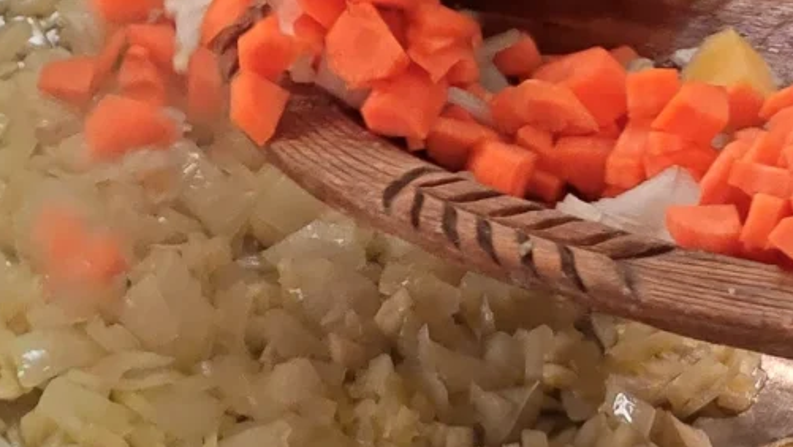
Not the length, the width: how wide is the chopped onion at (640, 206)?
1 centimetre
